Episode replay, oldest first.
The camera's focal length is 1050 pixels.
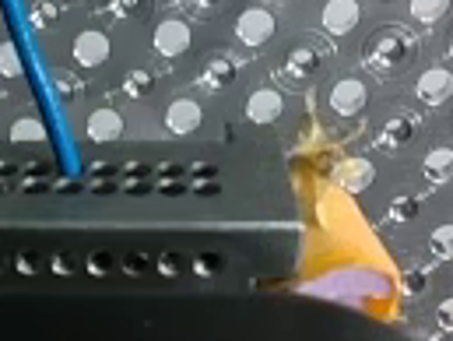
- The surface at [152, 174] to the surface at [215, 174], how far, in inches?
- 0.3 inches.
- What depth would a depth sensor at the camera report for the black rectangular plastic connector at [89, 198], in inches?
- 4.7 inches.
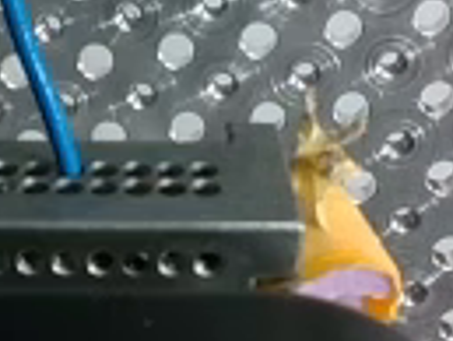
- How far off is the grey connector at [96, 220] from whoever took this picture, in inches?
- 4.6 inches.
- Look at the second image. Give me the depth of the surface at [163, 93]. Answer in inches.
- 10.2 inches.
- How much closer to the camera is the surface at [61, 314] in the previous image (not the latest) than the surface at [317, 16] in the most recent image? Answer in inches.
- 6.5 inches.
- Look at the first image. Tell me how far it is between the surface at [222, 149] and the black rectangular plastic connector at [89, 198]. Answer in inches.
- 0.7 inches.
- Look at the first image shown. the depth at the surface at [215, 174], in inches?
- 4.9 inches.
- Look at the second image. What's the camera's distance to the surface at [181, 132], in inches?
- 10.3 inches.
